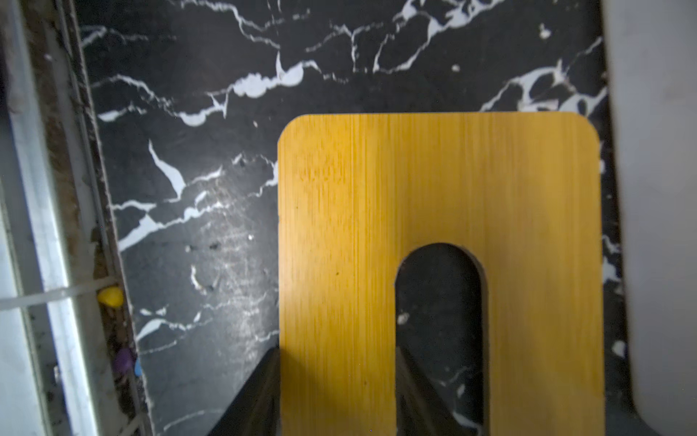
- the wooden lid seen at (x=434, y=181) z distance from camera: 9.4 cm.
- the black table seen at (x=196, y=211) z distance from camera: 9.5 cm.
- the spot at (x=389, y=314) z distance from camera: 9.3 cm.
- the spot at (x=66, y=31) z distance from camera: 9.4 cm.
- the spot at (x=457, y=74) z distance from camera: 10.1 cm.
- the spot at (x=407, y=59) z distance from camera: 10.0 cm.
